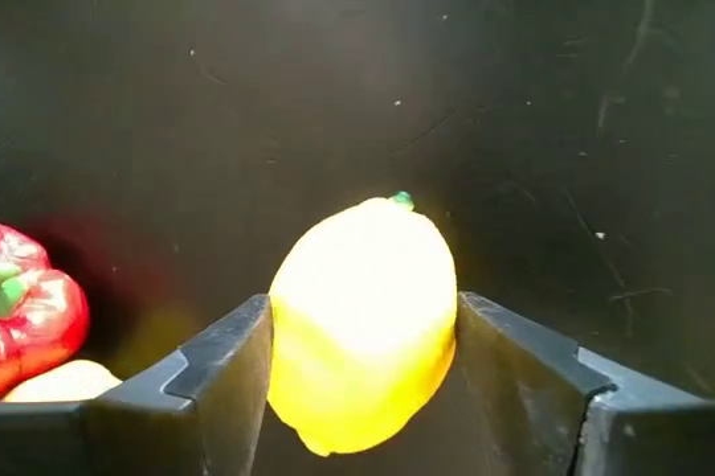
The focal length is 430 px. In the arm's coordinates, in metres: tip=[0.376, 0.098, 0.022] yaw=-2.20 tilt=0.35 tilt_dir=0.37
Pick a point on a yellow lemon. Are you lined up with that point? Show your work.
Yellow lemon: at (363, 311)
Spot straight below the gripper: (373, 312)
Offset right in the picture ≈ 0.001 m
Offset up in the picture ≈ 0.004 m
Picture right, in the arm's axes = (cos(yaw), sin(yaw)) = (cos(-2.20), sin(-2.20)) = (-0.589, -0.808)
Picture up, in the arm's axes = (-sin(yaw), cos(yaw)) = (0.808, -0.589)
Move = offset right × picture right + offset up × picture up = 0.001 × (-0.589, -0.808) + 0.004 × (0.808, -0.589) = (0.003, -0.003) m
Goal = tip + move = (0.376, 0.098) + (0.003, -0.003) = (0.379, 0.095) m
Distance to move = √(0.003² + (-0.003)²) = 0.004 m
Lined up (within 0.02 m)? 0.004 < 0.02, so yes
